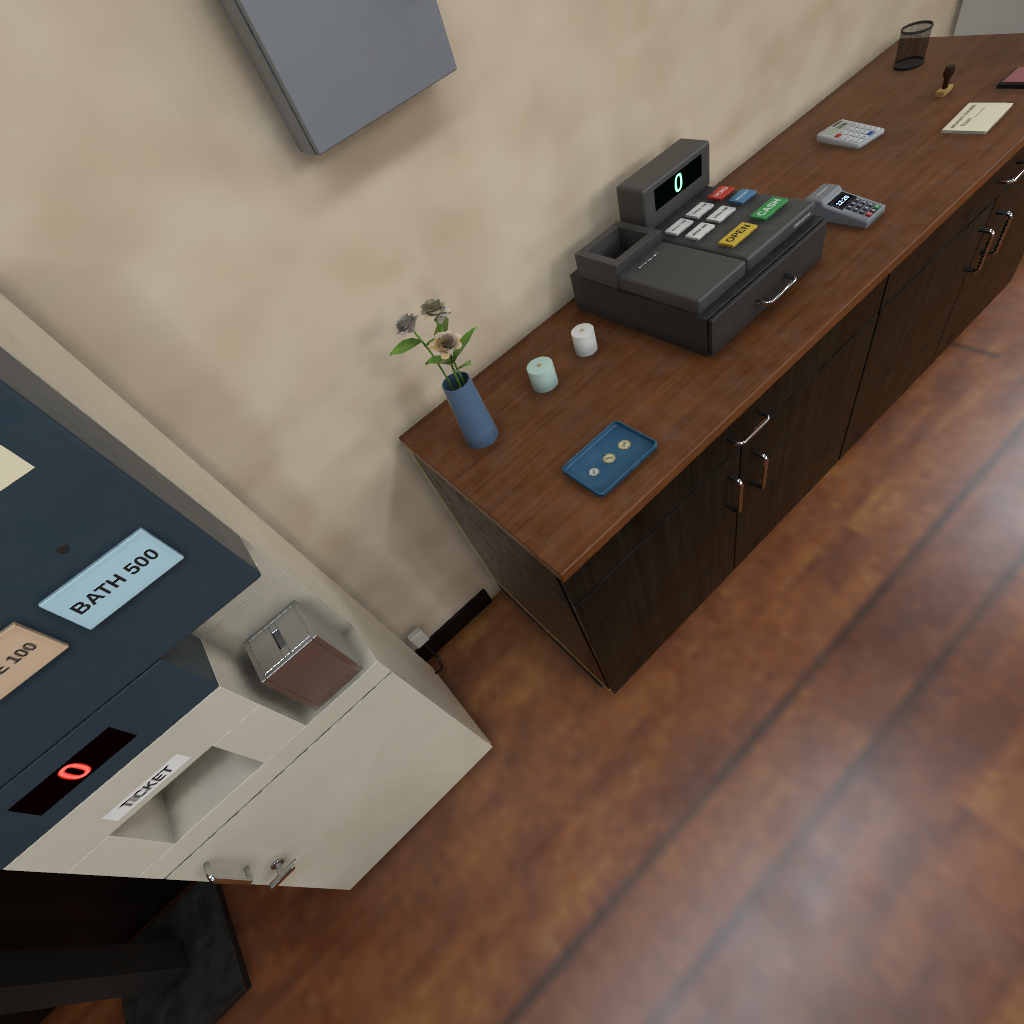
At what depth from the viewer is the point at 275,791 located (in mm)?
1089

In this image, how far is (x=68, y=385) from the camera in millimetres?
690

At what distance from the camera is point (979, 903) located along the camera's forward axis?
1163mm

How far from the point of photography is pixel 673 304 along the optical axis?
1160 millimetres

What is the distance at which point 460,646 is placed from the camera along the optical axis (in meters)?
1.909

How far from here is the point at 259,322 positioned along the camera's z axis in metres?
1.014

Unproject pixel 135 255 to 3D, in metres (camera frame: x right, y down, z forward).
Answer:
(-0.606, -0.413, 0.851)

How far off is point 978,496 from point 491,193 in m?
1.736

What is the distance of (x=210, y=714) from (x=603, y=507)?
2.551 feet

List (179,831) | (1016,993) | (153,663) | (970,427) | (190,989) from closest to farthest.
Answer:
(153,663), (179,831), (1016,993), (190,989), (970,427)

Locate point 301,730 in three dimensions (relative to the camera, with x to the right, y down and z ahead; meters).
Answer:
(-0.416, 0.431, 1.044)

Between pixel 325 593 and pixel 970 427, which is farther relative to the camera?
pixel 970 427

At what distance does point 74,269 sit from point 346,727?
0.947 metres

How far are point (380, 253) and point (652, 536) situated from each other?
2.732 feet

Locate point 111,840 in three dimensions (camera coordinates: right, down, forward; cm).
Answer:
(-66.9, 54.9, 88.3)

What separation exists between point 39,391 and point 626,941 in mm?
1604

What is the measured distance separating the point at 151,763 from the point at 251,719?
0.152m

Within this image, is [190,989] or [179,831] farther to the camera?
[190,989]

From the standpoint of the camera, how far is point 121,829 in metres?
0.906

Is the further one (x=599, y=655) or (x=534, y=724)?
(x=534, y=724)

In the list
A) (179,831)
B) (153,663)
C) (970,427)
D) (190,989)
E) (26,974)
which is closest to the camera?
(153,663)

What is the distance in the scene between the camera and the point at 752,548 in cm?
168.5

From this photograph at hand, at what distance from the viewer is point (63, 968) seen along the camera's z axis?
124.9cm
